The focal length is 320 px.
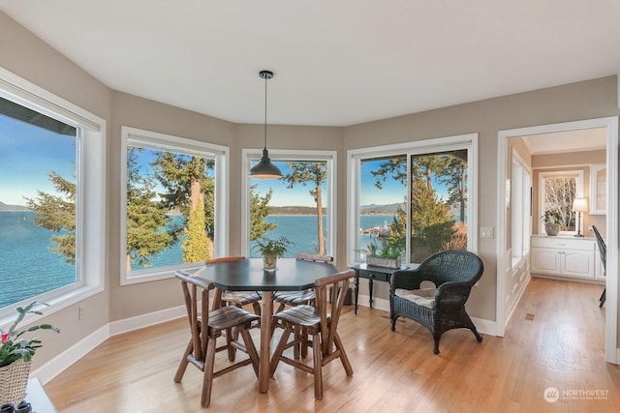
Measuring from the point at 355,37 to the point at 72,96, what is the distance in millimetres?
2385

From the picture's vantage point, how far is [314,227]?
15.6 feet

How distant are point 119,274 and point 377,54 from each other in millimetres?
3316

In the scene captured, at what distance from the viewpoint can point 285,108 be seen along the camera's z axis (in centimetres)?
381

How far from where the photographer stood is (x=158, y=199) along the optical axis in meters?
3.81

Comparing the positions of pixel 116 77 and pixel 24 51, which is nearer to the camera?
pixel 24 51

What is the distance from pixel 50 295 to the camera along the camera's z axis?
8.65 feet

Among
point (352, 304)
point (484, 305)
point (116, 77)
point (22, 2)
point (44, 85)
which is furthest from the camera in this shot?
point (352, 304)

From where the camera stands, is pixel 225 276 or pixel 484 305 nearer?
pixel 225 276

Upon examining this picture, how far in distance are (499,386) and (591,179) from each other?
544 centimetres

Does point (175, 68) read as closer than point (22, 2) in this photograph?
No

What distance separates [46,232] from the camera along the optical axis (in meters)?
2.65

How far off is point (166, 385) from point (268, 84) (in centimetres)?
273

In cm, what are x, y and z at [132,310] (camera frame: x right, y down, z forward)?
(-195, 115, 346)

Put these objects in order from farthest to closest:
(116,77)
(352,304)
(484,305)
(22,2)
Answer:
(352,304) → (484,305) → (116,77) → (22,2)

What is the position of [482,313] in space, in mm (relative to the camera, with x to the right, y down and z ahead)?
(1916, 1191, 3492)

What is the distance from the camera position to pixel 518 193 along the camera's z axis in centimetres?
511

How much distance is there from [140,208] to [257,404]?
8.45 feet

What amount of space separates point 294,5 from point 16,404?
92.8 inches

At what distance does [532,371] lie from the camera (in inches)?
103

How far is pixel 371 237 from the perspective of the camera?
459 centimetres

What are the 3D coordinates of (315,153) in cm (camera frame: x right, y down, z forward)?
(8, -78, 459)

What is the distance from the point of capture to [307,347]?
299 centimetres
